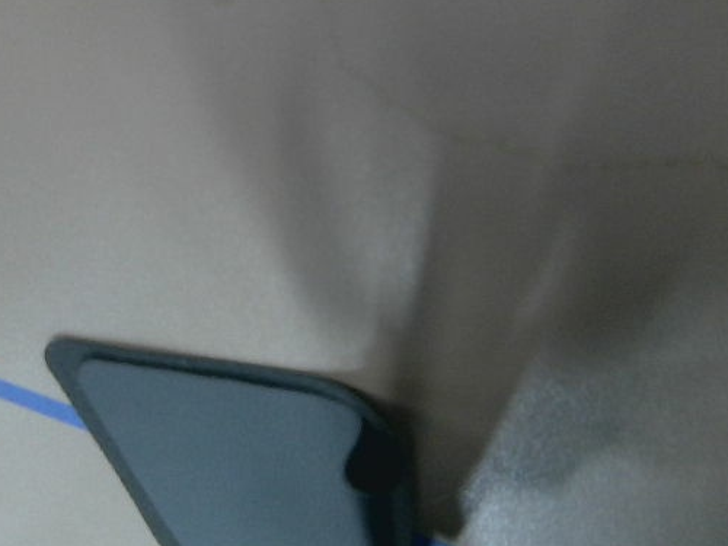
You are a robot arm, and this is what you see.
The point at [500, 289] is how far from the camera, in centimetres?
10.7 cm.

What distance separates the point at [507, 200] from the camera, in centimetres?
9.7 cm.

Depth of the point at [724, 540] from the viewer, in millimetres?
128 mm.

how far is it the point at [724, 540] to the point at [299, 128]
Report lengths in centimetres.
10.8 cm.

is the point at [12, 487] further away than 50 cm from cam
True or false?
False.

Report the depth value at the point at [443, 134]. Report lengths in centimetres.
9.3 cm.

